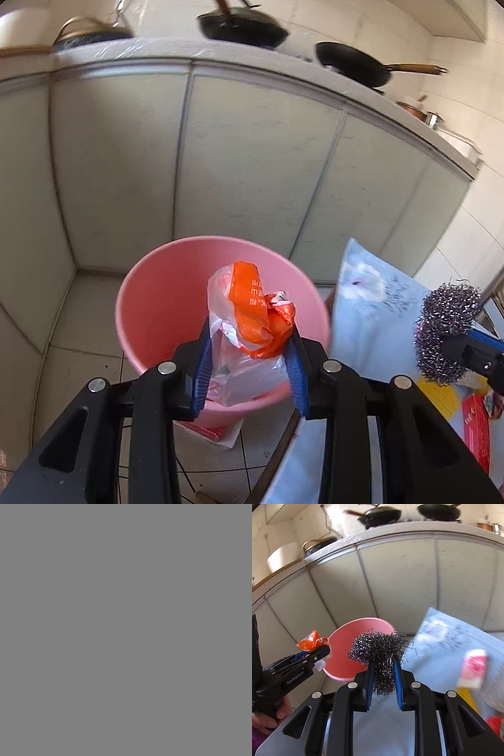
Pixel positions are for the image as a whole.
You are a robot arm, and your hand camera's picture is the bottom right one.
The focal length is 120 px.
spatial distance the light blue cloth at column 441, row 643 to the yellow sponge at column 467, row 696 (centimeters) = 13.4
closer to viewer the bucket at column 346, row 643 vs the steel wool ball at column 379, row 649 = steel wool ball
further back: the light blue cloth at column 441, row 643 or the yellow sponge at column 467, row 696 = light blue cloth
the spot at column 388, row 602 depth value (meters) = 0.718
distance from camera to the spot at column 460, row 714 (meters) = 0.045
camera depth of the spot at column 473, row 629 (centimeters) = 23.2
